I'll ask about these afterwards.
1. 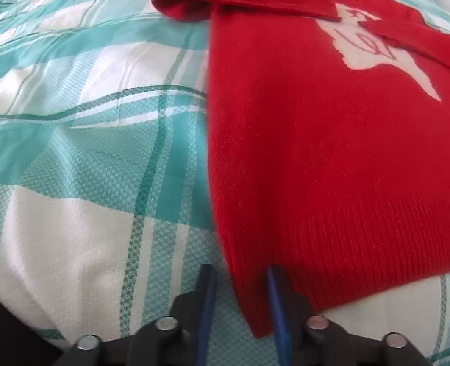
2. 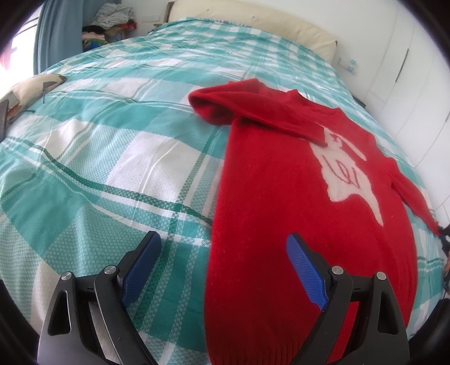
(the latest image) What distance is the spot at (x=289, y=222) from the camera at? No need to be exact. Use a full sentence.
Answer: The spot at (x=289, y=222) sits 0.13 m from the camera.
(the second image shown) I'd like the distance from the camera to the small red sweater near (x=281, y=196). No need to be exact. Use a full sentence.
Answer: Relative to the camera, the small red sweater near (x=281, y=196) sits at a depth of 0.15 m.
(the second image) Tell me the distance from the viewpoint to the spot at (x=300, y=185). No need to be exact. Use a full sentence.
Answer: The camera is separated from the spot at (x=300, y=185) by 0.16 m.
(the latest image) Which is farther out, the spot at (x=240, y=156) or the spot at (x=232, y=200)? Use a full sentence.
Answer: Ranking the spot at (x=240, y=156) and the spot at (x=232, y=200) by depth, the farther comes out as the spot at (x=240, y=156).
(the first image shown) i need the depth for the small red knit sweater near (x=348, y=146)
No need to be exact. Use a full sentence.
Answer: The small red knit sweater near (x=348, y=146) has a depth from the camera of 0.14 m.
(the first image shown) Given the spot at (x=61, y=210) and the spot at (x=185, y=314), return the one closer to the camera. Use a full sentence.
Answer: In the depth comparison of the spot at (x=61, y=210) and the spot at (x=185, y=314), the closer one is the spot at (x=185, y=314).
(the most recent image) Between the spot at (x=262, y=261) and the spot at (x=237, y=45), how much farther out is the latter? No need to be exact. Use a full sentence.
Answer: The range offset of the spot at (x=237, y=45) beyond the spot at (x=262, y=261) is 0.80 m.
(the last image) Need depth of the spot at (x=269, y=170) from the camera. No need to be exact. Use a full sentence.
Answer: The spot at (x=269, y=170) appears at a camera distance of 0.16 m.
